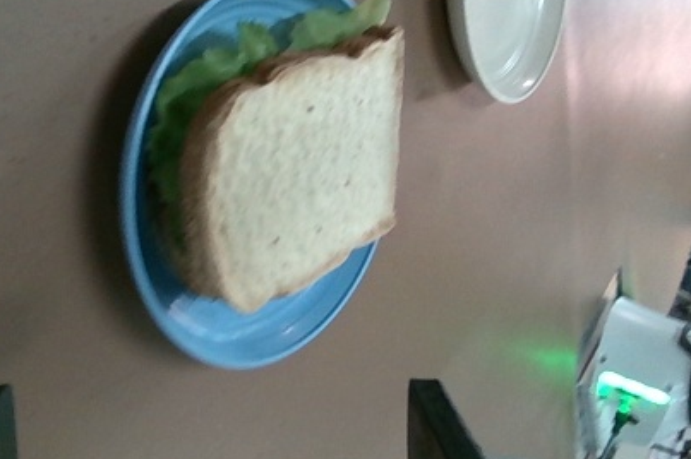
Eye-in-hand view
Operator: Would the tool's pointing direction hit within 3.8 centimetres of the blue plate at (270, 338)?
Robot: No.
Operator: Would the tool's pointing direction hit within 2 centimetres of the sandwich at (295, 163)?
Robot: No.
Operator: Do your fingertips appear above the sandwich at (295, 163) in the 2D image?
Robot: No.
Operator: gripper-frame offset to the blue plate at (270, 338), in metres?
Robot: Right by 0.017 metres, down by 0.061 metres and forward by 0.198 metres.
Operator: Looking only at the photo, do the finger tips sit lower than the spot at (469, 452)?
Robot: No.
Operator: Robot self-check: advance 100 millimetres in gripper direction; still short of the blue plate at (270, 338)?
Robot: Yes.
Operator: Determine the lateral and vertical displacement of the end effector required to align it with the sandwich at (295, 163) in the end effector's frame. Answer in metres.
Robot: Right by 0.028 metres and up by 0.041 metres.
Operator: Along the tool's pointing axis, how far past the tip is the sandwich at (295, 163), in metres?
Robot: Roughly 0.154 metres.
